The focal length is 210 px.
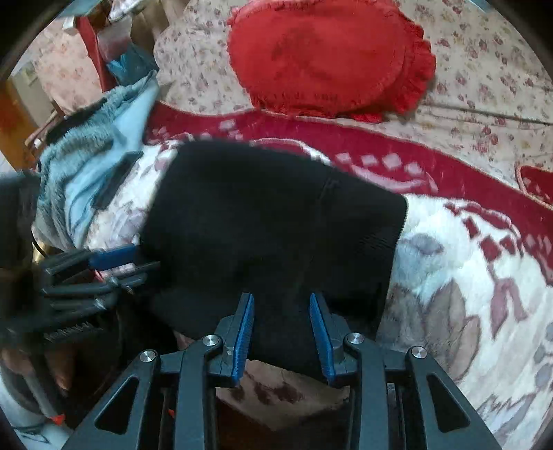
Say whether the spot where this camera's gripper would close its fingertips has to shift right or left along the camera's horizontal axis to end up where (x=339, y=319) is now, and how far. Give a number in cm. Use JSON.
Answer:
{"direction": "right", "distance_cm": 2.7}

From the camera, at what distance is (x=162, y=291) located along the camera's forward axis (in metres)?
0.161

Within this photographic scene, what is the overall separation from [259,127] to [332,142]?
0.126 metres

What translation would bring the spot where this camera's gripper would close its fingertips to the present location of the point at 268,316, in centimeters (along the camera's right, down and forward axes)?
(-0.7, 0.9, 0.2)

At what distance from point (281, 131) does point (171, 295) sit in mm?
258

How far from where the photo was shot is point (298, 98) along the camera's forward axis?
0.339 m

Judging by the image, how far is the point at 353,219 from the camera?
0.397 feet

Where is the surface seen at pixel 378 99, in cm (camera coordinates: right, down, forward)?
(18.0, -26.1, 28.4)

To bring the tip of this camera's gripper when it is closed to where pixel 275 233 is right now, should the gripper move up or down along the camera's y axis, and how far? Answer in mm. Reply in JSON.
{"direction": "up", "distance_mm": 44}

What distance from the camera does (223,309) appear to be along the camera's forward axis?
144 mm

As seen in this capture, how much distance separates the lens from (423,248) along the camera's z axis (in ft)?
0.482

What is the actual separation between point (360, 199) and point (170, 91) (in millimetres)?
713

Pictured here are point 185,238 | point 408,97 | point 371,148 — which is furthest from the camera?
point 408,97

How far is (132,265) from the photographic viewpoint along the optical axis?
17.9cm

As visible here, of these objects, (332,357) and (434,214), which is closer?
(332,357)

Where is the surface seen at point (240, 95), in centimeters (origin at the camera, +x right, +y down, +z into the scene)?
(-10.4, -41.2, 47.3)

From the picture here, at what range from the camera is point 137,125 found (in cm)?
39.3

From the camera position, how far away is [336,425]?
4.50 inches

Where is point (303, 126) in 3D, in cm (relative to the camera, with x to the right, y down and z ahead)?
(3.8, -17.7, 28.0)

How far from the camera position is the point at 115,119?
369 mm

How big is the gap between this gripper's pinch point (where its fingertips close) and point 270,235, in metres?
0.045

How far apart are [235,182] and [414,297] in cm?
15.6

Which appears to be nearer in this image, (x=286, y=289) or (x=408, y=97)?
(x=286, y=289)

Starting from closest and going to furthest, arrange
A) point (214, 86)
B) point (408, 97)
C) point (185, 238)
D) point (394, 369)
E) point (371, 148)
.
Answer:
point (394, 369)
point (185, 238)
point (371, 148)
point (408, 97)
point (214, 86)

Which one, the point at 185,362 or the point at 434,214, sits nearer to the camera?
the point at 185,362

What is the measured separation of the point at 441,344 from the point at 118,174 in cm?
58.0

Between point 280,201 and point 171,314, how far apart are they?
0.409ft
